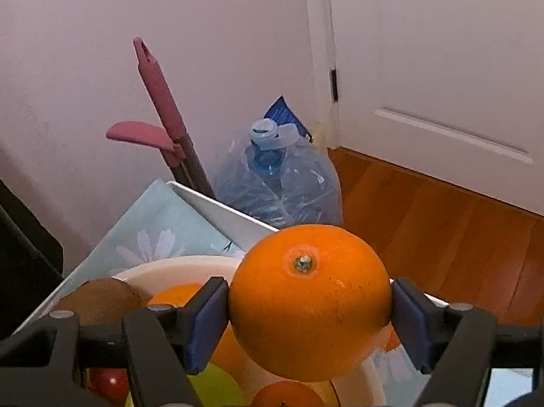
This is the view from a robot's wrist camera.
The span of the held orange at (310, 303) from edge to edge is 1.9 inches.
